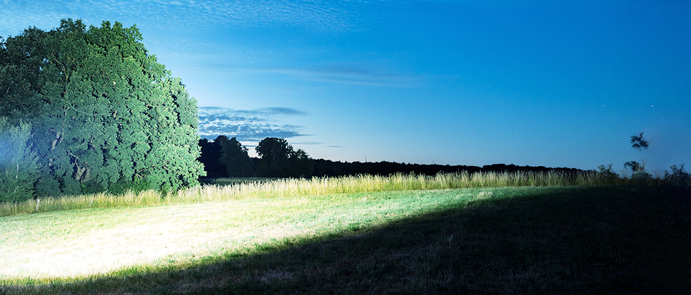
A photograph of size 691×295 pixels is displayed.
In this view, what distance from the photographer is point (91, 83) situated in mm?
31872

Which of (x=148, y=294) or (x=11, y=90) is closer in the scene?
(x=148, y=294)

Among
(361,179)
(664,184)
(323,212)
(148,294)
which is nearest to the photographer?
(148,294)

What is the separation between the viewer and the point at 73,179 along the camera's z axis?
31.6 m

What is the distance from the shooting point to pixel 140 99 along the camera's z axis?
33009 mm

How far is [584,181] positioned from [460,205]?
12683mm

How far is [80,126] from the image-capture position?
31207 millimetres

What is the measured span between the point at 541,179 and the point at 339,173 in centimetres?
3572

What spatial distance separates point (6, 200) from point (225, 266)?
24.6 metres

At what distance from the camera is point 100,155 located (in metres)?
31.3

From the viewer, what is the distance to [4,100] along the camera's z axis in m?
33.4

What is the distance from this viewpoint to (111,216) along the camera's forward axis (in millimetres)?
23123

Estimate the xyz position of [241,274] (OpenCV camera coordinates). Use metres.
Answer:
(-2.05, 2.50, 10.55)

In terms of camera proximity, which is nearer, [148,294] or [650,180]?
[148,294]

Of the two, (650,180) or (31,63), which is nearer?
(650,180)

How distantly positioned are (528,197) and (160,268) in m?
12.6

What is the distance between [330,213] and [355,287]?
9.65 metres

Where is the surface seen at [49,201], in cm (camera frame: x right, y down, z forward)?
(-1655, 302, 2916)

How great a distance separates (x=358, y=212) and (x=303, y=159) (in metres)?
57.6

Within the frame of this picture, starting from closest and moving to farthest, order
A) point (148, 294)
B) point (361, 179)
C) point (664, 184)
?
point (148, 294)
point (664, 184)
point (361, 179)

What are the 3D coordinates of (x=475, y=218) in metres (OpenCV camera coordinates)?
(3.53, 1.93, 15.20)

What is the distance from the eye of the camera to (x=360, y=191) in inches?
1114

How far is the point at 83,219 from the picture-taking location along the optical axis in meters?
22.7
